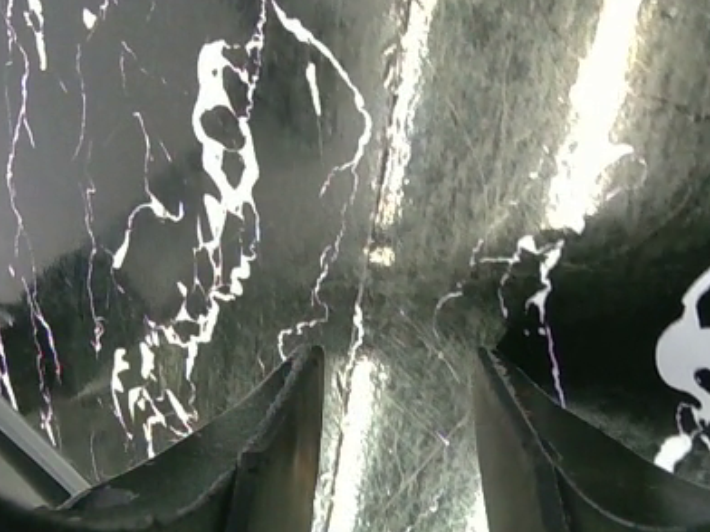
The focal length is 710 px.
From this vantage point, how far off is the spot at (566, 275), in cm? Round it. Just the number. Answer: 13
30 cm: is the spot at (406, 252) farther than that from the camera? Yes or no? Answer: no
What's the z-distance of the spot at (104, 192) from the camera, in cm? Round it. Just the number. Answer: 23
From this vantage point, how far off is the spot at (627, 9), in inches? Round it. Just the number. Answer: 4
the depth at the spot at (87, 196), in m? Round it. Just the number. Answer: 0.24
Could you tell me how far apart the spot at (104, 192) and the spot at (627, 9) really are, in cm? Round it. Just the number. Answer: 18
